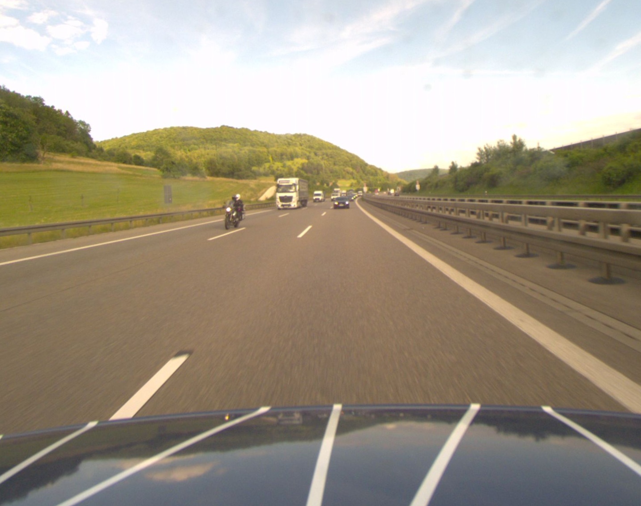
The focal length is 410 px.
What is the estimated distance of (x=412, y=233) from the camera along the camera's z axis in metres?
16.4

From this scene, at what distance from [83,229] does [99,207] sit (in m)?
48.3

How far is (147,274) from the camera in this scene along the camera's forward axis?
31.6 ft

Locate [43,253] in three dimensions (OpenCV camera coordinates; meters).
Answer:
(-9.29, -0.06, 14.31)

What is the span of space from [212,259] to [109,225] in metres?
17.5

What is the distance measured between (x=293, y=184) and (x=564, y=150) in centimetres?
3874

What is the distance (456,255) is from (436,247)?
57.5 inches

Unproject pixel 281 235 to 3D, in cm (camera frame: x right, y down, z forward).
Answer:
(-162, -83, 1772)

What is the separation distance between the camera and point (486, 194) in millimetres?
63094

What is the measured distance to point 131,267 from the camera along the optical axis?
10.8 m

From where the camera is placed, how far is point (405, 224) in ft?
66.7

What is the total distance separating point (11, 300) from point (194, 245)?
7538 mm

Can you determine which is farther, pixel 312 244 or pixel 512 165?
pixel 512 165

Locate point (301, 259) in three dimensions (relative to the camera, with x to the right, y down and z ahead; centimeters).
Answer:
(-48, 13, 1088)

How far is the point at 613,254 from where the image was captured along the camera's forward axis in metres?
9.01

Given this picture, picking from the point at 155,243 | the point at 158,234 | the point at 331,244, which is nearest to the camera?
the point at 331,244

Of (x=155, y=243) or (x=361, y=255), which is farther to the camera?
(x=155, y=243)

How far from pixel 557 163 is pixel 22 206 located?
7336cm

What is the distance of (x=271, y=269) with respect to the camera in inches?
378

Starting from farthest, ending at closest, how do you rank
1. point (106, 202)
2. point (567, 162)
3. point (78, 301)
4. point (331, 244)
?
point (106, 202)
point (567, 162)
point (331, 244)
point (78, 301)

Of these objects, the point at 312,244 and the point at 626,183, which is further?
the point at 626,183

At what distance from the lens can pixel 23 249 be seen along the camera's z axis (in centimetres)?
1633

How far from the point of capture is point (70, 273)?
405 inches
